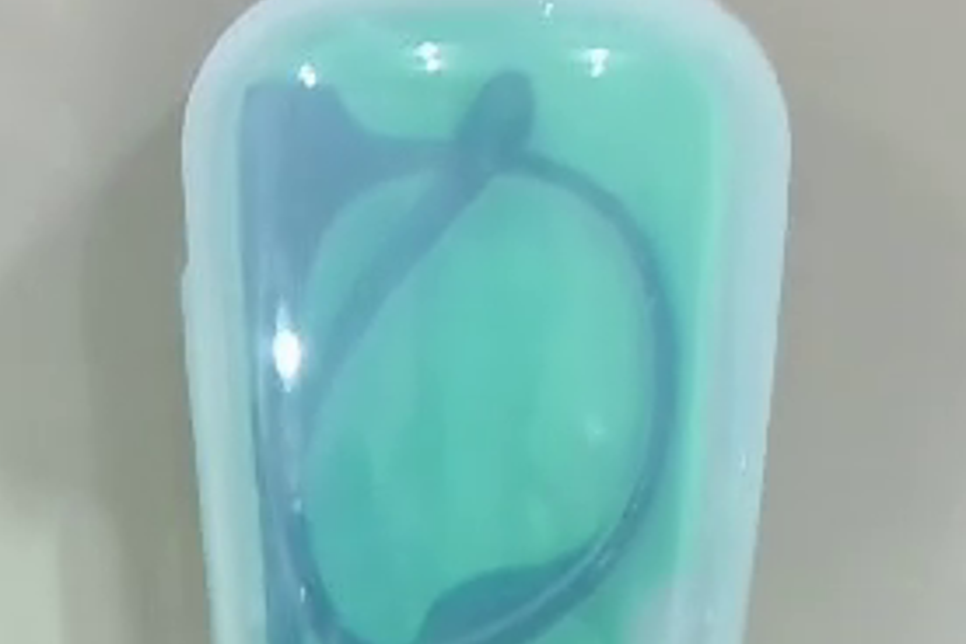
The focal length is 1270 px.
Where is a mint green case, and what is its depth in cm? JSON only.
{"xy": [491, 180], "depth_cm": 12.6}
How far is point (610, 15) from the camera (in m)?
0.122
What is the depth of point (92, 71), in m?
0.140
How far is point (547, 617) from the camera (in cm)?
14.4
